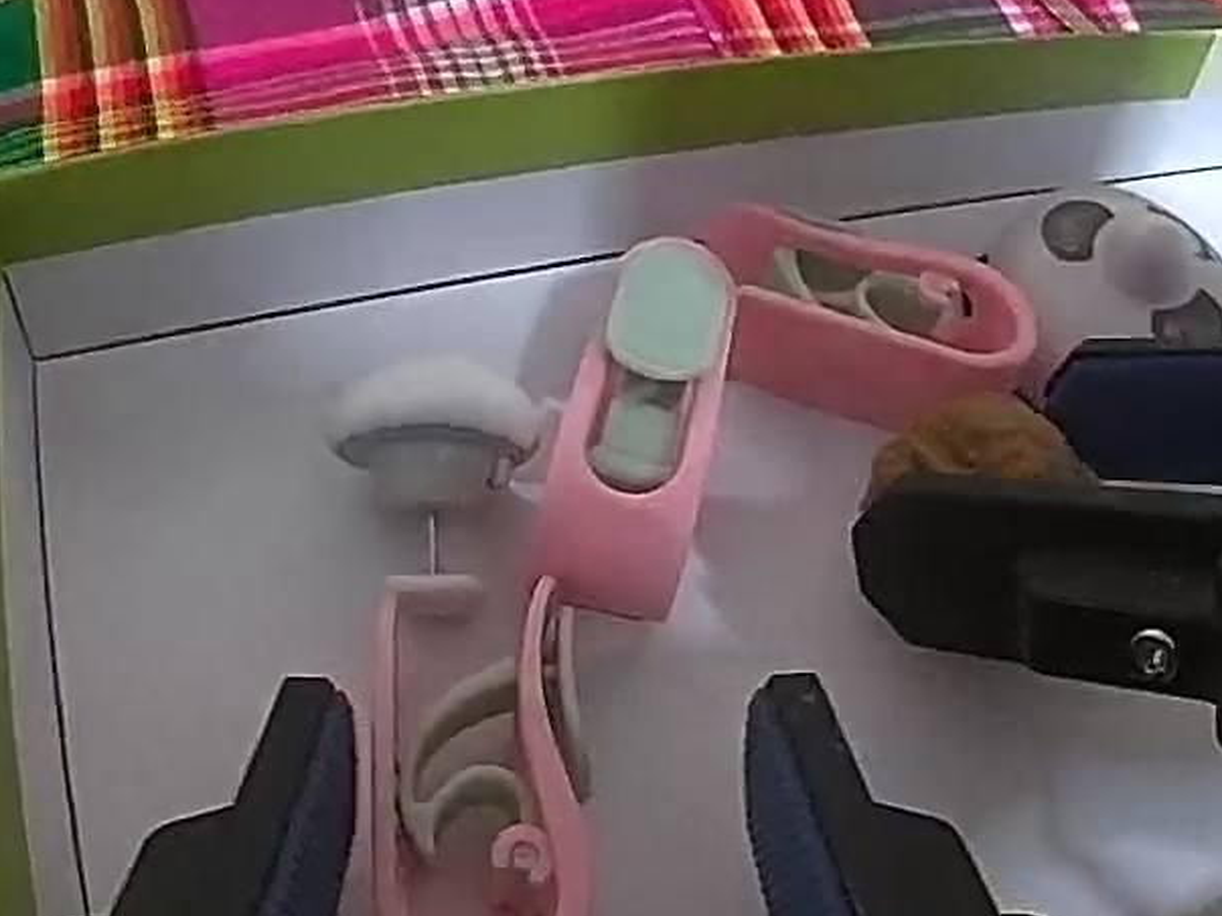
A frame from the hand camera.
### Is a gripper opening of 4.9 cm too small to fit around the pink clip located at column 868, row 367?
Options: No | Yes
No

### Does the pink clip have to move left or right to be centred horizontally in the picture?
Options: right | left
left

